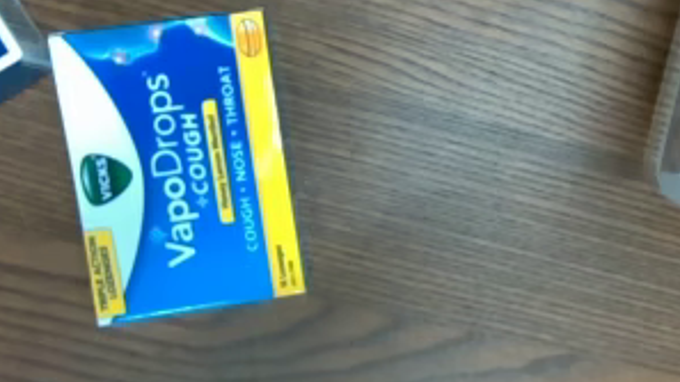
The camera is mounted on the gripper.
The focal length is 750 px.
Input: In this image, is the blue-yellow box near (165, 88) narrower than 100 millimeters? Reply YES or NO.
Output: YES
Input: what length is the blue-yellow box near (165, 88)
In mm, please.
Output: ~110 millimeters
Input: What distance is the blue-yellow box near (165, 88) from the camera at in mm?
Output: ~279 millimeters
